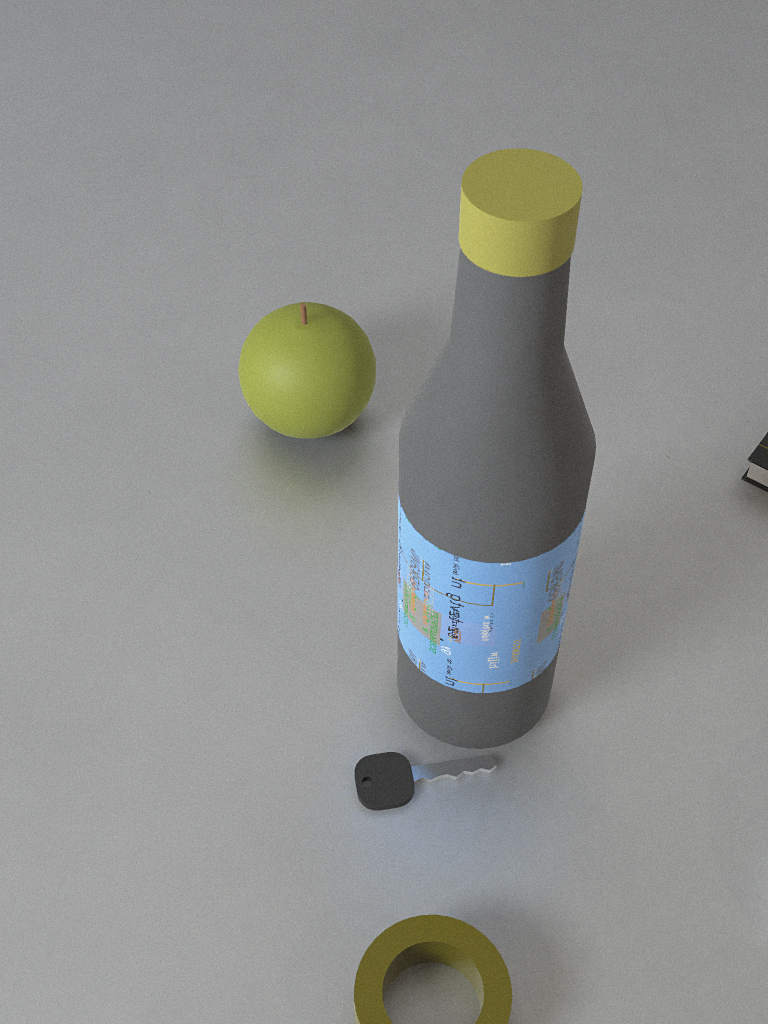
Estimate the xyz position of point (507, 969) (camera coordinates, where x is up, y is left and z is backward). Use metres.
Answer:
(-0.145, -0.039, -0.400)

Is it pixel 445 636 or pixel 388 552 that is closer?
pixel 445 636

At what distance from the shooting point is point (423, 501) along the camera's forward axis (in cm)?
37.6

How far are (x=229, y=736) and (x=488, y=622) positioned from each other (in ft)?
0.409

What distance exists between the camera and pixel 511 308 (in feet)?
1.063

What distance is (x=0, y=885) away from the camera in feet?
1.438

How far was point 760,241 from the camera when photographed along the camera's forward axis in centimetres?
66.0

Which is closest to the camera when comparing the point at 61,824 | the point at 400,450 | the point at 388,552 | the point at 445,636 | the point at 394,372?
the point at 400,450

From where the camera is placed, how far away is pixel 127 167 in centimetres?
70.3

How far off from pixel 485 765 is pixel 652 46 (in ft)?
1.684

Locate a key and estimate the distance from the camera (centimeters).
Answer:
(403, 777), 46.0 centimeters

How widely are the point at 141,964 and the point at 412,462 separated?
0.637 ft

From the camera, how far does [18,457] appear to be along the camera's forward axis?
565mm

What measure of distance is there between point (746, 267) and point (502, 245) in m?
0.377

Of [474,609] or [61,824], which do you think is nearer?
[474,609]

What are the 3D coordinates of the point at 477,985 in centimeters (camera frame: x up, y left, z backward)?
(-15.3, -3.0, -40.8)

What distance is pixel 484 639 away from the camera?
415 mm

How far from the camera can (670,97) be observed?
2.446ft
